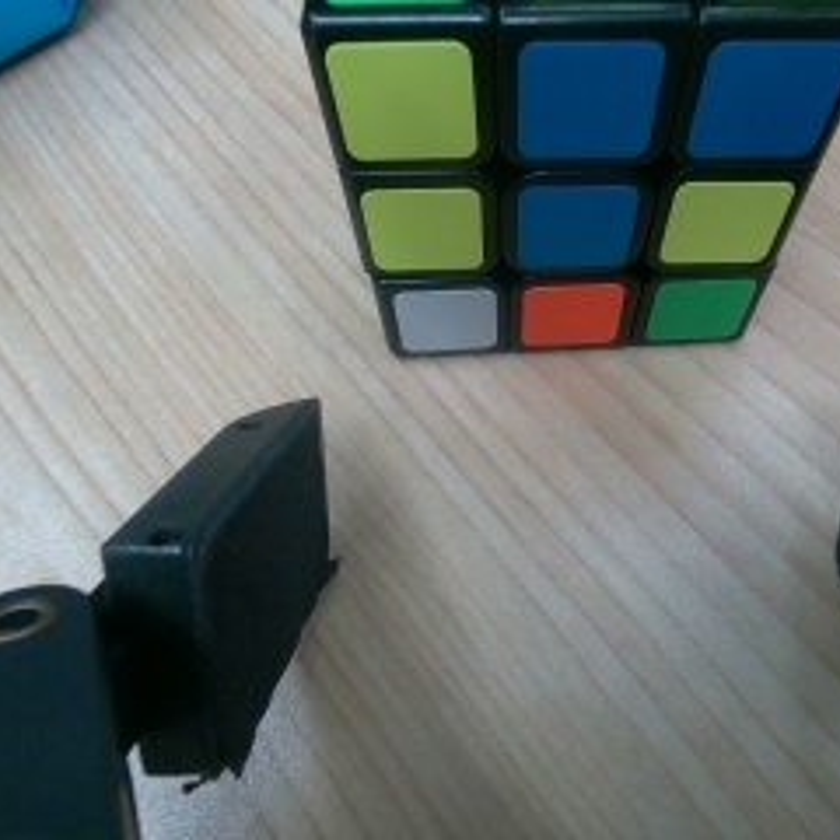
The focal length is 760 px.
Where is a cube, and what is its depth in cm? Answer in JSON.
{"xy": [593, 169], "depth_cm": 8.6}
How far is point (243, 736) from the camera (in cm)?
6.5
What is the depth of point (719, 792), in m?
0.09
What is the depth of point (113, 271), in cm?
12.8
